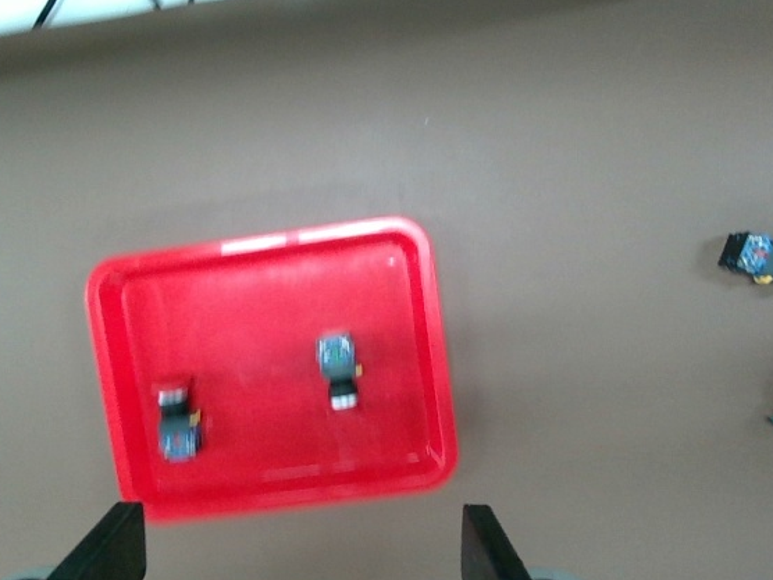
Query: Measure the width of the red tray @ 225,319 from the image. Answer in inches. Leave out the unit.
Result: 13.0
